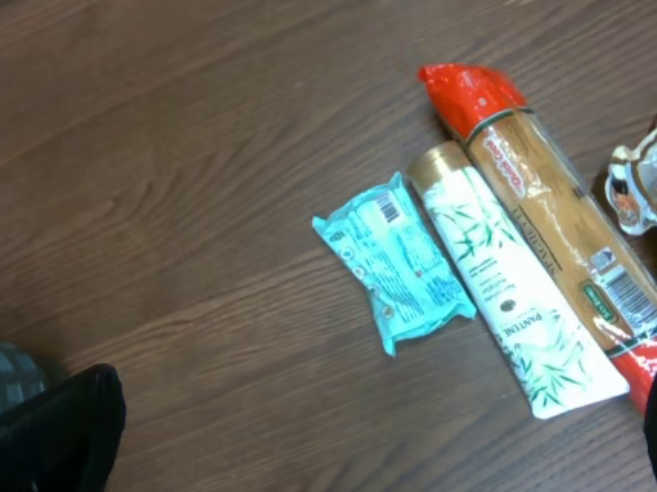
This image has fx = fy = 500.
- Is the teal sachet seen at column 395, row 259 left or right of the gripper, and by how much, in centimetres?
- 1.4 centimetres to the right
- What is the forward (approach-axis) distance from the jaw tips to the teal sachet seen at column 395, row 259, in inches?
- 10.3 inches
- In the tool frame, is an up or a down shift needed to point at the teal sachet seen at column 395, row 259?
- down
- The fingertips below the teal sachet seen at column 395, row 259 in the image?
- yes
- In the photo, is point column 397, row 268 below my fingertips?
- no
